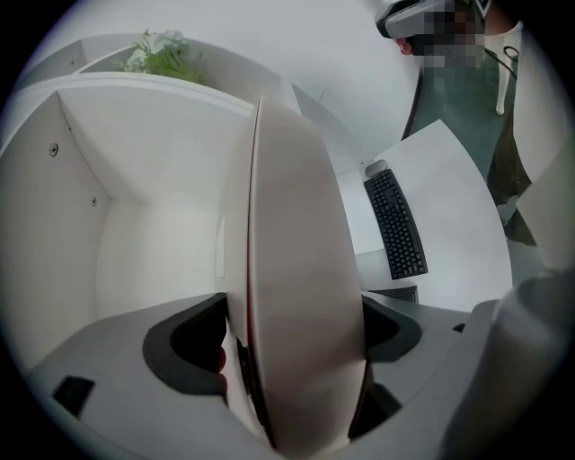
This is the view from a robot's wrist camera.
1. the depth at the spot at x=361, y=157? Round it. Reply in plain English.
Looks like 53 centimeters.
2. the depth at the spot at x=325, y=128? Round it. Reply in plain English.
Looks like 40 centimeters.
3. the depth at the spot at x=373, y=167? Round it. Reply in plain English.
Looks like 53 centimeters.
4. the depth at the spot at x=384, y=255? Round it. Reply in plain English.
Looks like 46 centimeters.
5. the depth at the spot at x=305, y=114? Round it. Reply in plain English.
Looks like 35 centimeters.
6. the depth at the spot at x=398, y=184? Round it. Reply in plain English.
Looks like 44 centimeters.
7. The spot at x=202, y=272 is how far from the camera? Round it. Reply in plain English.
It's about 24 centimeters away.
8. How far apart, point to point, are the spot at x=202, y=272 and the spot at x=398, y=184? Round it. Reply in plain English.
The distance is about 69 centimeters.
